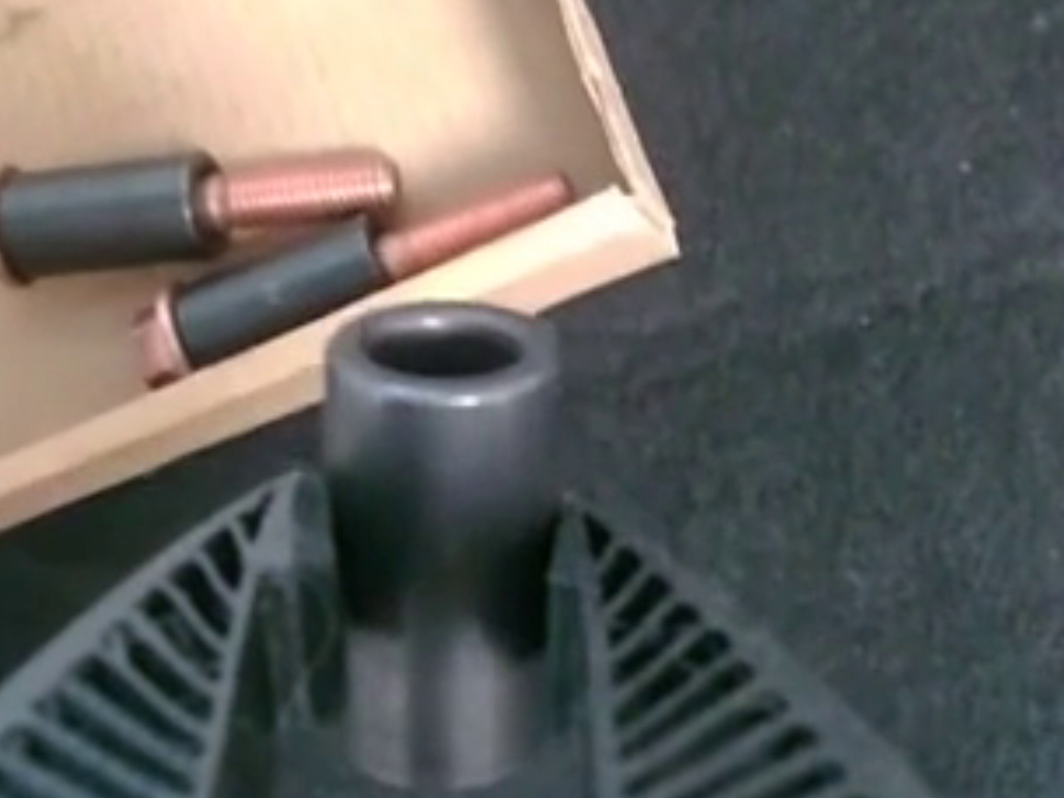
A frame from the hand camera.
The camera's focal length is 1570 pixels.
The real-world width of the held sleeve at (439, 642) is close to 1.7 centimeters.
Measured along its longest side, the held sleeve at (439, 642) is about 4.0 centimeters.
